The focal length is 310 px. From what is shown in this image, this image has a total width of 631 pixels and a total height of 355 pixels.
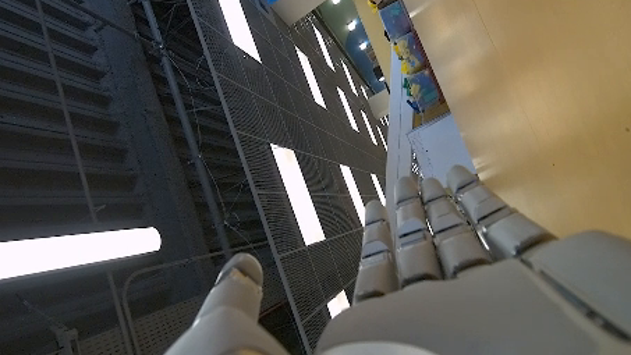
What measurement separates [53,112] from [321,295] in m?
3.150

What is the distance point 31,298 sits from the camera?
1607 millimetres

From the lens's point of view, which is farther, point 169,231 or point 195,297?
point 169,231

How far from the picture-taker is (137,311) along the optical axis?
83.66 inches

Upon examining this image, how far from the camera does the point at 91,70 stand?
3.769 metres

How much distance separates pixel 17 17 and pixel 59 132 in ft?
3.566

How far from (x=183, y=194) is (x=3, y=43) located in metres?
1.944

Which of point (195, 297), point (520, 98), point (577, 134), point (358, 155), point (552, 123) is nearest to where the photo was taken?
point (577, 134)

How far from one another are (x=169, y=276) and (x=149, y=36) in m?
3.086

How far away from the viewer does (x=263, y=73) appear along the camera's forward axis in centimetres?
441.9

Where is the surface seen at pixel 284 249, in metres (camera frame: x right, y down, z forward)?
(-0.307, 0.691, 3.161)

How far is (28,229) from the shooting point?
104.26 inches

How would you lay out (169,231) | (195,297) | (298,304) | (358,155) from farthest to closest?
(358,155)
(169,231)
(298,304)
(195,297)

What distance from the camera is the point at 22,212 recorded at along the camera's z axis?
2.672 meters

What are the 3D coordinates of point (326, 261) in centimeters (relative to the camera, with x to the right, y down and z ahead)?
(14.7, 96.5, 379.6)

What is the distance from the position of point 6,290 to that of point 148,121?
2.336 metres

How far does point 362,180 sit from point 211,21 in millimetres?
3470

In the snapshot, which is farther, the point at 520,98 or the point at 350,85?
the point at 350,85

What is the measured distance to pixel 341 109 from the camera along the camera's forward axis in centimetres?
598.6

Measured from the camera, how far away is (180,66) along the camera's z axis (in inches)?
161.90

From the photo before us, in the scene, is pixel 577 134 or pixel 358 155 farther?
pixel 358 155

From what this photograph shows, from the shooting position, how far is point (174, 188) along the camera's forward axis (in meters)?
3.492

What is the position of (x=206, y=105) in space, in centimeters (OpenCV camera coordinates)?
(-140.3, -85.4, 420.8)
